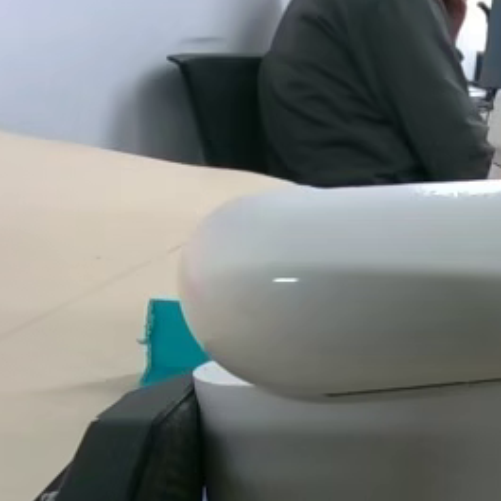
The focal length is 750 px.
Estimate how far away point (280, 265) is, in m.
0.08
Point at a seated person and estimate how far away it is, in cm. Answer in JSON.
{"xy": [367, 78], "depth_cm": 98.6}
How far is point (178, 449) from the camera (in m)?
0.08
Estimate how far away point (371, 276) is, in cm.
7.6
